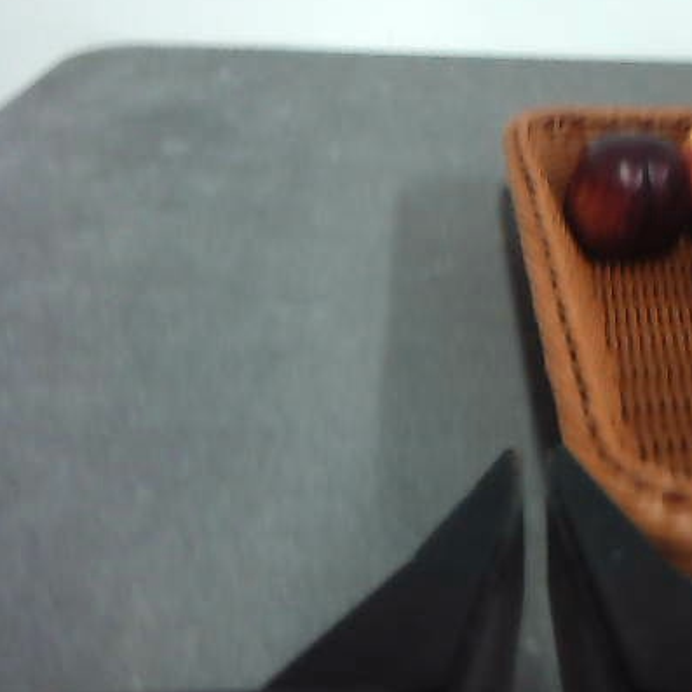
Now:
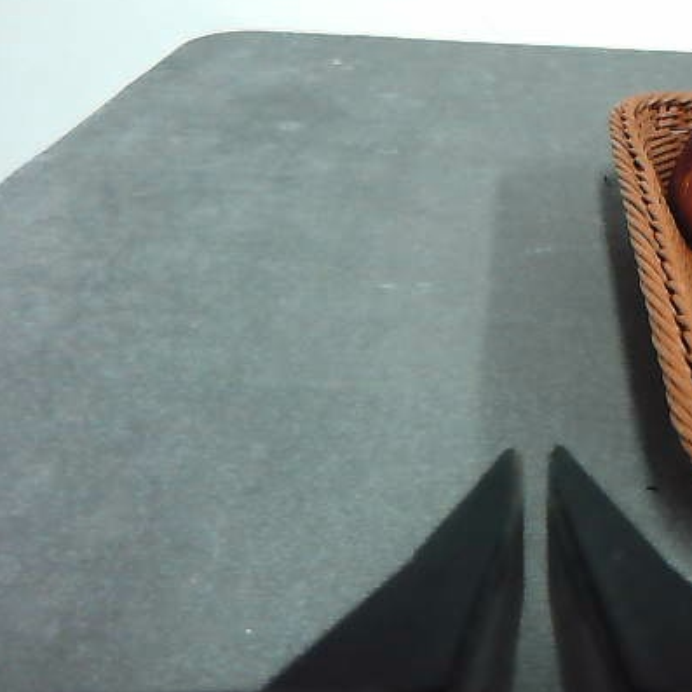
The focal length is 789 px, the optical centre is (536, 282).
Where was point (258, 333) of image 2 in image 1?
[143, 370]
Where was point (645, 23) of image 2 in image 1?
[541, 33]
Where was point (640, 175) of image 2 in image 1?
[533, 197]
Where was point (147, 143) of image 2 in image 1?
[19, 170]
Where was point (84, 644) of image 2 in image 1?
out of view
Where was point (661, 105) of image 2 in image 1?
[554, 123]
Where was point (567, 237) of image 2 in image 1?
[467, 254]
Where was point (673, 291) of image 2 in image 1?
[564, 313]
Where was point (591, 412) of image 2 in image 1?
[492, 432]
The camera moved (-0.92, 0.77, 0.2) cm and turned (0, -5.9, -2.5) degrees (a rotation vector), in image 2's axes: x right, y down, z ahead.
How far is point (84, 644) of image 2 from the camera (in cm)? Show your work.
Match in image 1: out of view, so can't triangulate
Estimated depth ≈ 21.7 cm
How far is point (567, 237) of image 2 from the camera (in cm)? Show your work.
Match in image 1: (467, 254)
Lens distortion: small
With the camera's turn undone = (467, 254) rotated by (0, 5.9, 2.5) degrees = (550, 253)
Parallax in x = 550 - 567 = -17 px
Pixels from centre = 550 - 536 = 14 px
Depth = (focal length · move right - pixels from centre · move ahead) / parallax = (789 · (-0.92) - 14 · 0.2) / (-17) = (-725.88 - 2.8) / (-17) = -728.68 / (-17) = 42.9 cm
